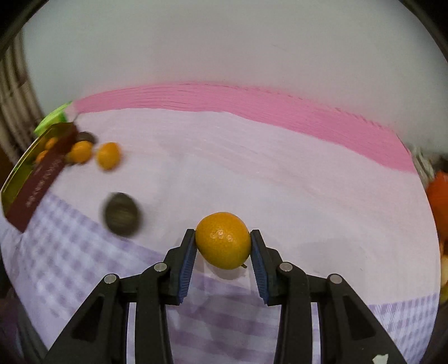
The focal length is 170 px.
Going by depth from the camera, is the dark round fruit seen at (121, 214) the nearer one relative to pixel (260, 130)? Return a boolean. true
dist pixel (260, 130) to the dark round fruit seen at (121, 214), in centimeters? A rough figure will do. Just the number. 22
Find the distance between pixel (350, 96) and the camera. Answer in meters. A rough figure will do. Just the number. 0.29
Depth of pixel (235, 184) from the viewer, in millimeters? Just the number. 192
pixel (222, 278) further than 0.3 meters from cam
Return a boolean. false
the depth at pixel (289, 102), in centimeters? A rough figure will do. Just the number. 32
